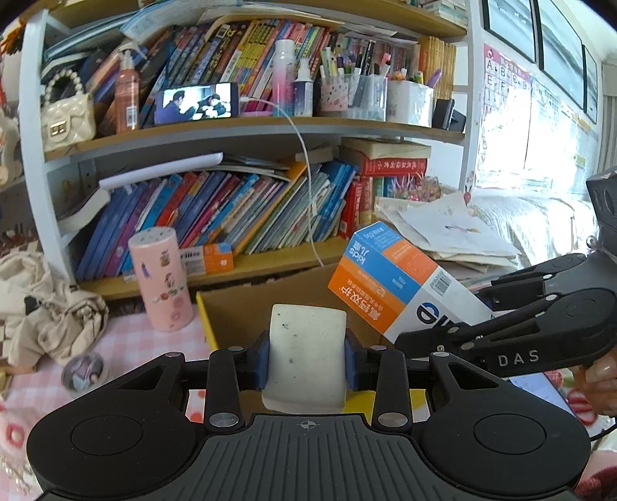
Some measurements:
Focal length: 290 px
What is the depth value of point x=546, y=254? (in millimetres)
1064 millimetres
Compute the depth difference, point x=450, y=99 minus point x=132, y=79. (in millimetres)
193 millimetres
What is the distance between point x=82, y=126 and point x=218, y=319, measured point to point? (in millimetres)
399 millimetres
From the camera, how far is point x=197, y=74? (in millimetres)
417 millimetres
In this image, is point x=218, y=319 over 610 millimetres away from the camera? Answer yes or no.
no
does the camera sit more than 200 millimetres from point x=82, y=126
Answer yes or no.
yes
